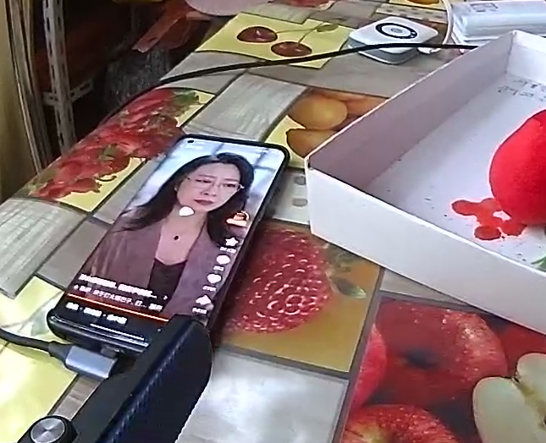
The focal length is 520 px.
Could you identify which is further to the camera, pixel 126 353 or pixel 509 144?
pixel 509 144

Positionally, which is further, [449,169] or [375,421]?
[449,169]

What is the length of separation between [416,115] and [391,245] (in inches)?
4.87

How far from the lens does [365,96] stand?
0.389m

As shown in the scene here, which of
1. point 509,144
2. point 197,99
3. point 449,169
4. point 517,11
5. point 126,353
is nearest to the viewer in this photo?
point 126,353

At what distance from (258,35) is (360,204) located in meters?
0.339

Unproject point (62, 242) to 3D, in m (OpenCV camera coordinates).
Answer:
(-0.111, 0.012, 0.257)

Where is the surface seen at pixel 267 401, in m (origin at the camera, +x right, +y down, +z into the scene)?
(-0.005, 0.067, 0.187)

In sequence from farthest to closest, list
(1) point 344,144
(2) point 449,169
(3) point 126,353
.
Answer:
1. (2) point 449,169
2. (1) point 344,144
3. (3) point 126,353

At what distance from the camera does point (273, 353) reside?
0.205 m

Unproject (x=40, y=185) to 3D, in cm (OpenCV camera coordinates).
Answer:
(-14.7, -1.9, 30.1)

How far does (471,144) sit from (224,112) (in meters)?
0.173

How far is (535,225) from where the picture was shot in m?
0.245

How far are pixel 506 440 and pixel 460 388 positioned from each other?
0.028 metres

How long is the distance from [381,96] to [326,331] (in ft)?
0.774

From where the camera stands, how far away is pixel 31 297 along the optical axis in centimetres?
22.7

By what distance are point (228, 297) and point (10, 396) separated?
108 mm

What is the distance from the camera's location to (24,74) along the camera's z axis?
2.611 ft

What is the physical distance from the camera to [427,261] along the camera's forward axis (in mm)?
211

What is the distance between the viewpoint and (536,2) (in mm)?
472

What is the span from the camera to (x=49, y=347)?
200 millimetres

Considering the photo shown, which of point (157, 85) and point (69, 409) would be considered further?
point (157, 85)

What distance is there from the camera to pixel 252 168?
0.962 feet
